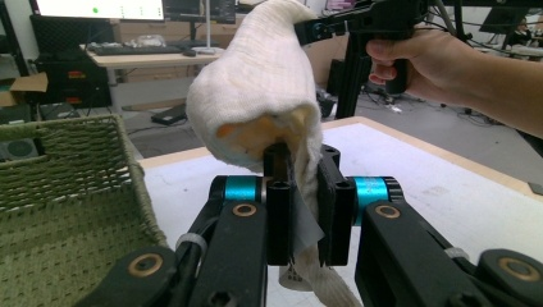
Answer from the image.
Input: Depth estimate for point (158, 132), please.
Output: 7.1 ft
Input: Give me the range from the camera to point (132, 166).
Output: 0.9 ft
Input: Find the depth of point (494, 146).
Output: 7.9 ft
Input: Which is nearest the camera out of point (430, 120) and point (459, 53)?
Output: Point (459, 53)
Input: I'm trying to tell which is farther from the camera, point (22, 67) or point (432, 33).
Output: Point (22, 67)
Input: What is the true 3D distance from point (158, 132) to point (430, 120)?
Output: 8.7 ft
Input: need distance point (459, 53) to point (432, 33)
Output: 0.1 ft
